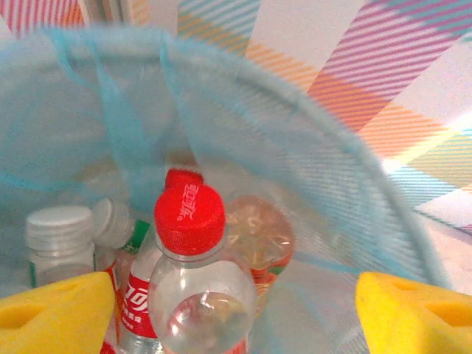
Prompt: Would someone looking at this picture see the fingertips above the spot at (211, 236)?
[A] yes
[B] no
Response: B

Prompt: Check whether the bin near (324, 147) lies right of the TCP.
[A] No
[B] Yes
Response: B

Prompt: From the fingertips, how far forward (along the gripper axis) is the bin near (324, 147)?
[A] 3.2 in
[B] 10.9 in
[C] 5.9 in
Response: A

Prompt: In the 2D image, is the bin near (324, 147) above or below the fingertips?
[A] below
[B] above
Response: B

